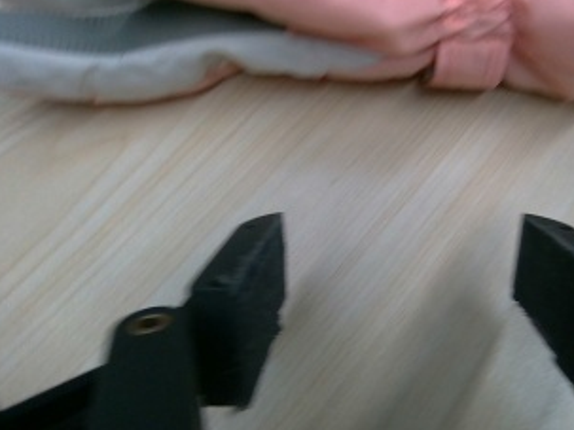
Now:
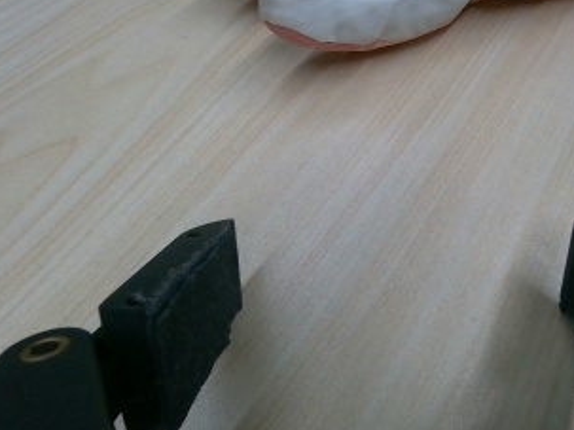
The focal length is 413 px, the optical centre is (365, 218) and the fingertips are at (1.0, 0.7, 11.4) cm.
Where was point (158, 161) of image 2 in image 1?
[202, 164]
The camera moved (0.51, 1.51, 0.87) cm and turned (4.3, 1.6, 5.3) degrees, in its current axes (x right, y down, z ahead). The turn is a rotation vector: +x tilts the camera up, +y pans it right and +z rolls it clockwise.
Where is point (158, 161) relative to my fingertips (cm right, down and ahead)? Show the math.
Same point in image 1: (202, 164)
Lens distortion: small
Corrected for the turn = (202, 164) rotated by (-4.3, -1.6, -5.3) degrees = (187, 211)
Disparity in y = 211 - 161 = 50 px
Pixels from centre = 211 - 218 = -7 px
Depth = (focal length · move down - pixels from centre · move ahead) / disparity = (413 · 1.51 - (-7) · 0.87) / 50 = (623.63 - (-6.09)) / 50 = 629.72 / 50 = 12.6 cm
Right of the camera = (x - centre x) · depth / focal length = (158 - 365) · 12.6 / 413 = -6.3 cm
Down from the camera = (y - centre y) · depth / focal length = (161 - 218) · 12.6 / 413 = -1.7 cm
From the fingertips = (right, down, depth) - fingertips = (-6.3, -1.7, 12.6) - (1.0, 0.7, 11.4) = (-7.3, -2.4, 1.2) cm
Between the fingers? no
